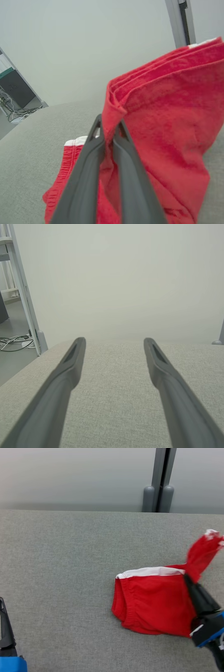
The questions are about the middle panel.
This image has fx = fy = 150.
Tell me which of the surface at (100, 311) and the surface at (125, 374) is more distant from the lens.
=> the surface at (100, 311)
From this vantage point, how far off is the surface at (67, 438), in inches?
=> The camera is 8.6 inches from the surface at (67, 438).
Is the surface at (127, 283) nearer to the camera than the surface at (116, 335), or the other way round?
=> The nearer one is the surface at (127, 283).
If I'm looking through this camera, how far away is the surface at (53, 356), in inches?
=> 17.4 inches.
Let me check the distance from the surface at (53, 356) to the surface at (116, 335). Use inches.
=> Close to 16.8 inches.
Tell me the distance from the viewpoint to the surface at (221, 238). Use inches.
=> Approximately 20.2 inches.
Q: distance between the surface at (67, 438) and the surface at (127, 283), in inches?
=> roughly 24.4 inches
